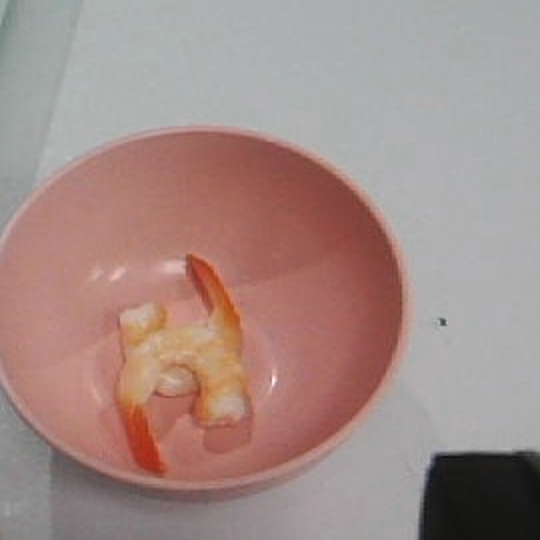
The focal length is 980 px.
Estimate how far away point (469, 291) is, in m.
0.38
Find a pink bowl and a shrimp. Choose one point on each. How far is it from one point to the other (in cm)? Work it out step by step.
Pink bowl: at (297, 241), depth: about 35.8 cm
Shrimp: at (195, 357), depth: about 34.3 cm
Difference in the image plane: about 5.5 cm
Depth difference = 35.8 - 34.3 = 1.5 cm
Total distance = sqrt(difference in the image plane^2 + depth difference^2) = sqrt(5.5^2 + 1.5^2) = 5.7 cm
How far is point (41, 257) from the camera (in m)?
0.34
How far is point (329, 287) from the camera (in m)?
0.35
